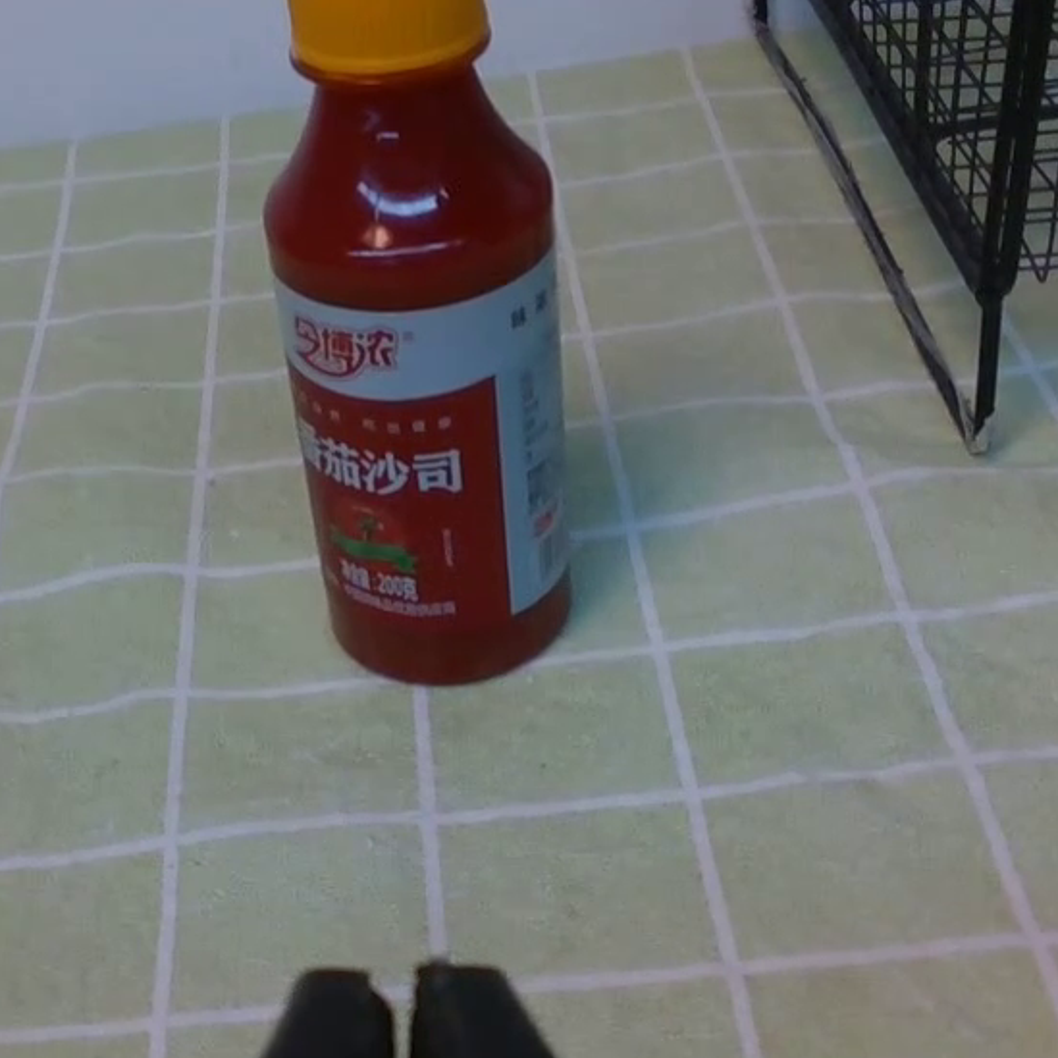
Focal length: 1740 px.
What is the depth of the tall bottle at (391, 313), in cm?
30.7
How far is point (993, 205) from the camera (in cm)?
34.2
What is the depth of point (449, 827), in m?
0.320
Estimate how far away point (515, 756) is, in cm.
33.1
